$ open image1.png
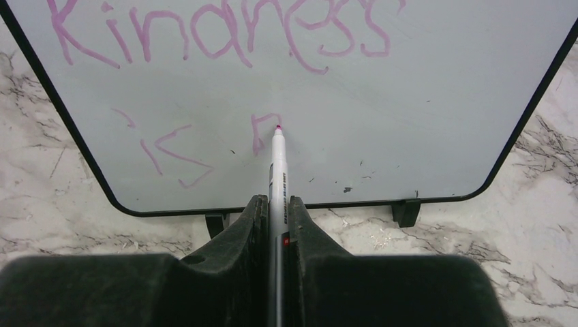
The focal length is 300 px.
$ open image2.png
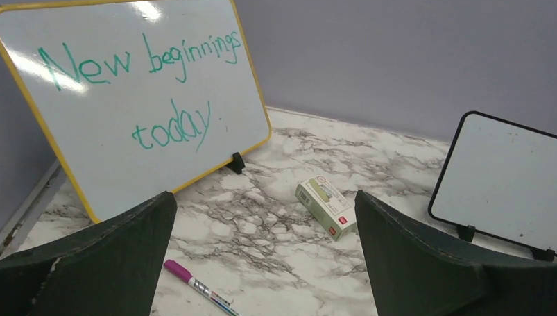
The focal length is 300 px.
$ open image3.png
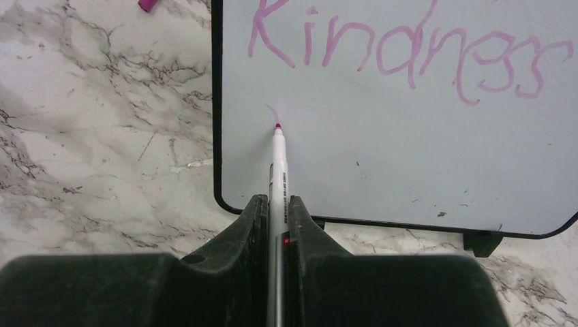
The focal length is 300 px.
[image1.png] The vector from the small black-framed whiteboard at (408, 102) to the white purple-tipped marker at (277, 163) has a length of 9.5 centimetres.
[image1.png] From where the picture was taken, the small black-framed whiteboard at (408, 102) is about 18.6 centimetres away.
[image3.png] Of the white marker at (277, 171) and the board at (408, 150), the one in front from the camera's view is the white marker.
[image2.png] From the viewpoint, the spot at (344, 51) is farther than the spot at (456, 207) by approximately 10.7 centimetres.
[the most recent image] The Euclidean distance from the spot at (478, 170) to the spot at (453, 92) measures 7.1 centimetres.
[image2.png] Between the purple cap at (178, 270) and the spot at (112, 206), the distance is 12.4 centimetres.
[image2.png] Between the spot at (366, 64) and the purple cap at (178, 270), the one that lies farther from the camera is the spot at (366, 64).
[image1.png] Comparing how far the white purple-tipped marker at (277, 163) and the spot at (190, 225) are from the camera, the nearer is the white purple-tipped marker at (277, 163).
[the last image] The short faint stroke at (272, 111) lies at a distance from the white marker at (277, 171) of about 4.5 centimetres.
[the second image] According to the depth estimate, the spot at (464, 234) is 55.9 centimetres from the camera.
